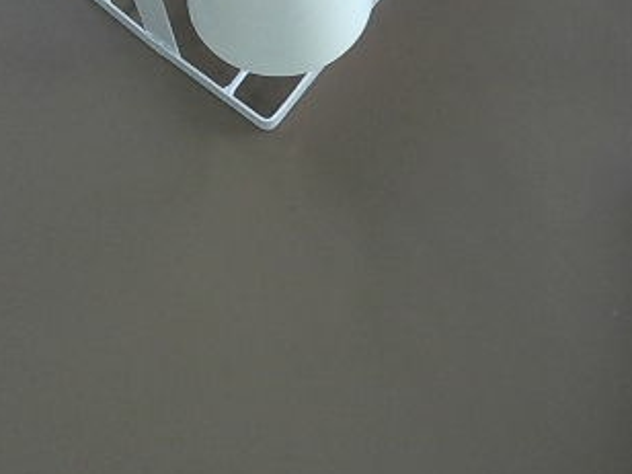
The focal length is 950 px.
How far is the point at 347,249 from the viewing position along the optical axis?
44.9cm

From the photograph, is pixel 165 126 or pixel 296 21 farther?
pixel 165 126

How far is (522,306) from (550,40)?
135 mm

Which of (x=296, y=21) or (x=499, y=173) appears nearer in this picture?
(x=296, y=21)

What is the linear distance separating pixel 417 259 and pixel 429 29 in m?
0.116

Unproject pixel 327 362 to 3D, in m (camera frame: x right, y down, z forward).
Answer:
(0.005, 0.057, 0.439)

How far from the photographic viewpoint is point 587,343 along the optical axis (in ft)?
1.455

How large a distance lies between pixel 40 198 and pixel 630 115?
28.8 cm

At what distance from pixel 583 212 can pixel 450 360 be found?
3.79 inches

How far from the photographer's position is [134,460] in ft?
1.405

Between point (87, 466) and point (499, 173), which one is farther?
point (499, 173)

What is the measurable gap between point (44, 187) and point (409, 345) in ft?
0.611

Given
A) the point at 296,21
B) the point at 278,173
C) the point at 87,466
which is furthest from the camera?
the point at 278,173

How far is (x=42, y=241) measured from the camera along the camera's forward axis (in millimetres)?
446

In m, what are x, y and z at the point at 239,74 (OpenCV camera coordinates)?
(-0.037, -0.078, 0.458)

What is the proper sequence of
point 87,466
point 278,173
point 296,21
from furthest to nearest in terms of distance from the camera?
point 278,173 > point 87,466 > point 296,21

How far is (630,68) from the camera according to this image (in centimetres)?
47.0

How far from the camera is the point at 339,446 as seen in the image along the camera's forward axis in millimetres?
432

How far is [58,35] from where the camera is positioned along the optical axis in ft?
1.525

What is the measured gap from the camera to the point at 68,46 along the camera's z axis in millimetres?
464

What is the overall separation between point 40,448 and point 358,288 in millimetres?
158

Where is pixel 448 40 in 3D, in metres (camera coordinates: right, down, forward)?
(0.066, -0.098, 0.470)

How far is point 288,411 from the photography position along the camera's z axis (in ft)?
1.424
